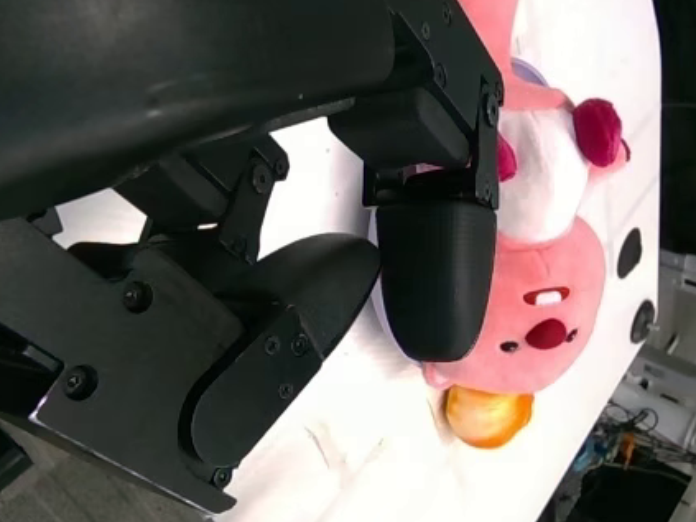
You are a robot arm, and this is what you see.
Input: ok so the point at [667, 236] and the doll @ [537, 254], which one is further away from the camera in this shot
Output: the point at [667, 236]
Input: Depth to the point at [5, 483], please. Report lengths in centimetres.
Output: 92.1 centimetres
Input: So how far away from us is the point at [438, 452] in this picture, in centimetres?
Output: 51.0 centimetres
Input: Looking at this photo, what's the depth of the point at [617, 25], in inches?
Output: 20.4 inches
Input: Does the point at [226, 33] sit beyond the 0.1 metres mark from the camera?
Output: no
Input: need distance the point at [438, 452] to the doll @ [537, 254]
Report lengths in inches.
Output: 9.4 inches
